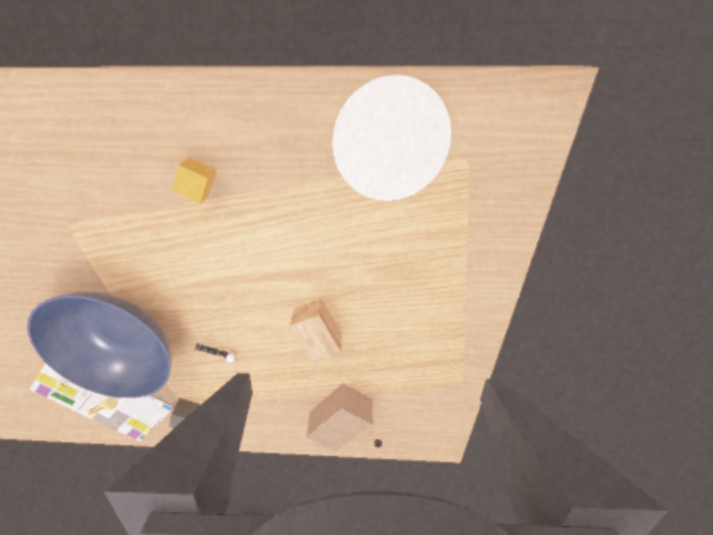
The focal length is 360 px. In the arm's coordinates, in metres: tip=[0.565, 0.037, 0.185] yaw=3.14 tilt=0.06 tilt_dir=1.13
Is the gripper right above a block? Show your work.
Block: at (316, 329)
Spot straight below the gripper: (361, 186)
Offset right in the picture ≈ -0.044 m
Offset up in the picture ≈ -0.153 m
Picture right, in the arm's axes = (cos(yaw), sin(yaw)) = (cos(3.14), sin(3.14)) = (-1.000, 0.002)
Picture up, in the arm's axes = (-sin(yaw), cos(yaw)) = (-0.002, -1.000)
Move = offset right · picture right + offset up · picture up = -0.044 · (-1.000, 0.002) + (-0.153) · (-0.002, -1.000) = (0.044, 0.153) m
New position = tip + move = (0.565, 0.037) + (0.044, 0.153) = (0.609, 0.190) m
Length of the move = √(0.044² + 0.153²) = 0.159 m
Lined up (within 0.02 m)? 0.159 ≥ 0.02, so no
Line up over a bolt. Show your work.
Bolt: at (217, 352)
Spot straight below the gripper: (361, 186)
Offset right in the picture ≈ -0.176 m
Offset up in the picture ≈ -0.215 m
Picture right, in the arm's axes = (cos(yaw), sin(yaw)) = (cos(3.14), sin(3.14)) = (-1.000, 0.002)
Picture up, in the arm's axes = (-sin(yaw), cos(yaw)) = (-0.002, -1.000)
Move = offset right · picture right + offset up · picture up = -0.176 · (-1.000, 0.002) + (-0.215) · (-0.002, -1.000) = (0.176, 0.215) m
New position = tip + move = (0.565, 0.037) + (0.176, 0.215) = (0.741, 0.252) m
Length of the move = √(0.176² + 0.215²) = 0.278 m
Already lined up (within 0.02 m)? 0.278 ≥ 0.02, so no
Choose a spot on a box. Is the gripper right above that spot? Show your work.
Box: at (340, 418)
Spot straight below the gripper: (361, 186)
Offset right in the picture ≈ -0.015 m
Offset up in the picture ≈ -0.294 m
Picture right, in the arm's axes = (cos(yaw), sin(yaw)) = (cos(3.14), sin(3.14)) = (-1.000, 0.002)
Picture up, in the arm's axes = (-sin(yaw), cos(yaw)) = (-0.002, -1.000)
Move = offset right · picture right + offset up · picture up = -0.015 · (-1.000, 0.002) + (-0.294) · (-0.002, -1.000) = (0.016, 0.294) m
New position = tip + move = (0.565, 0.037) + (0.016, 0.294) = (0.581, 0.331) m
Length of the move = √(0.016² + 0.294²) = 0.294 m
Lined up (within 0.02 m)? 0.294 ≥ 0.02, so no
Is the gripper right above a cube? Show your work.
Cube: at (194, 180)
Spot straight below the gripper: (361, 186)
Offset right in the picture ≈ -0.151 m
Offset up in the picture ≈ 0.009 m
Picture right, in the arm's axes = (cos(yaw), sin(yaw)) = (cos(3.14), sin(3.14)) = (-1.000, 0.002)
Picture up, in the arm's axes = (-sin(yaw), cos(yaw)) = (-0.002, -1.000)
Move = offset right · picture right + offset up · picture up = -0.151 · (-1.000, 0.002) + 0.009 · (-0.002, -1.000) = (0.151, -0.009) m
New position = tip + move = (0.565, 0.037) + (0.151, -0.009) = (0.716, 0.028) m
Length of the move = √(0.151² + (-0.009)²) = 0.151 m
Lined up (within 0.02 m)? 0.151 ≥ 0.02, so no
